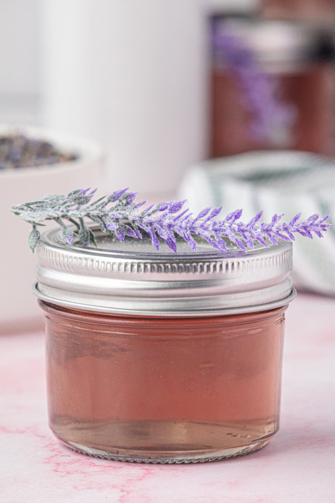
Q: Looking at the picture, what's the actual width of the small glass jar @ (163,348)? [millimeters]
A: 66
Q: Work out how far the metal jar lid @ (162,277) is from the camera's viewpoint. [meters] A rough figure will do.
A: 0.30
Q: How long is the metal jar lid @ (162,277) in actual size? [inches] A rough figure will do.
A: 3
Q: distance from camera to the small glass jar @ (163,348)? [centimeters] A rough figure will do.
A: 30
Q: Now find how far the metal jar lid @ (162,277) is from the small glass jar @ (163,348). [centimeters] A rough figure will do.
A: 2
